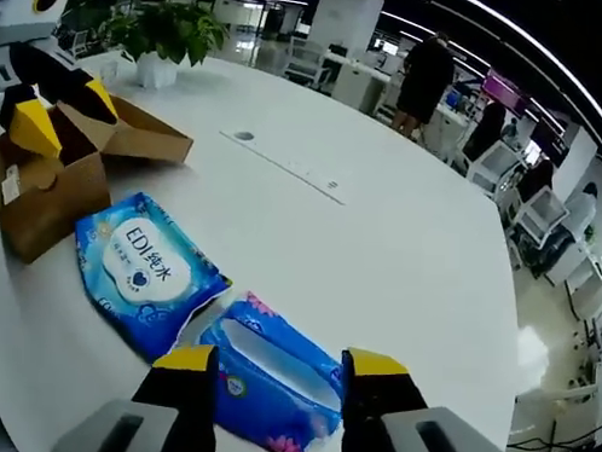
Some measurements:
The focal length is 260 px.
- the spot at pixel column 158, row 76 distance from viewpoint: 60.5cm
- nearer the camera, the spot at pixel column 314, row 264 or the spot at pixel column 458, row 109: the spot at pixel column 314, row 264
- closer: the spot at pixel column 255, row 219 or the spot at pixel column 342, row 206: the spot at pixel column 255, row 219
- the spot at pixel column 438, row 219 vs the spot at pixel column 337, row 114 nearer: the spot at pixel column 438, row 219
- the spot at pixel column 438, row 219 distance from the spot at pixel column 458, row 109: 521.3cm
